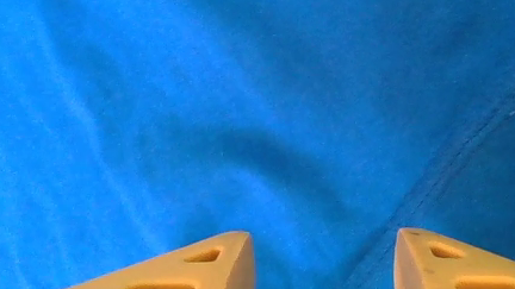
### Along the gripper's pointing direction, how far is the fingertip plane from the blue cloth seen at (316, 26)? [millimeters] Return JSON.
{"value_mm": 52}

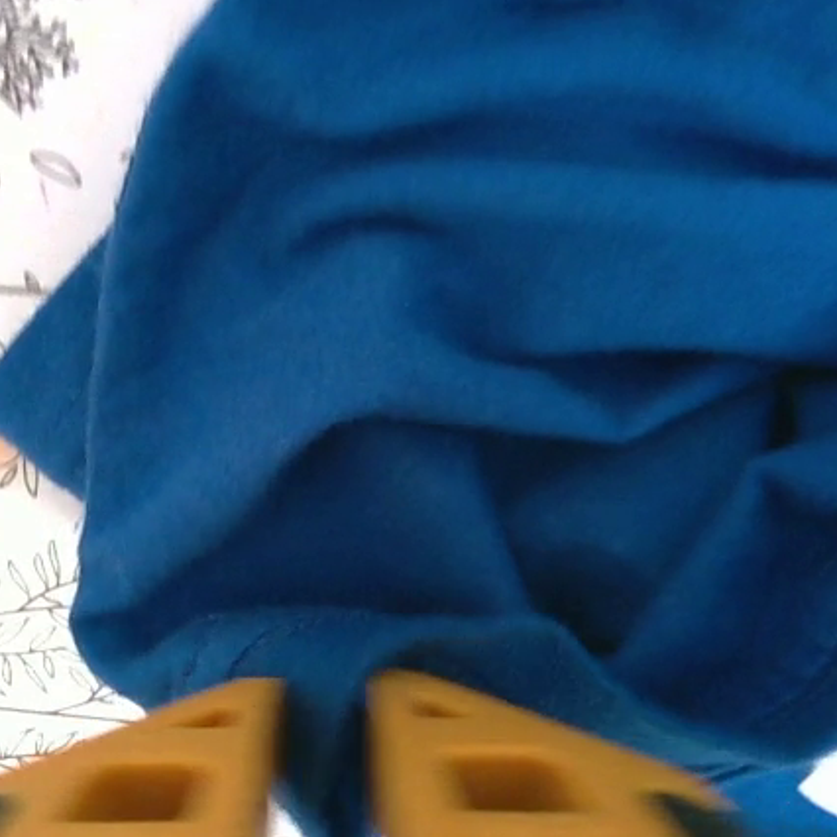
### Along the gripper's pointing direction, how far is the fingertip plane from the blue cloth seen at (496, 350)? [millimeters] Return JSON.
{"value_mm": 40}

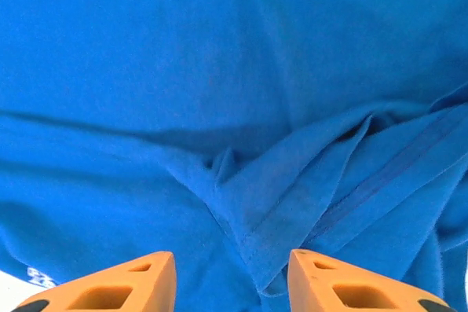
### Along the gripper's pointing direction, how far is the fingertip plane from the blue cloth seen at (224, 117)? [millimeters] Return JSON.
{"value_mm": 110}

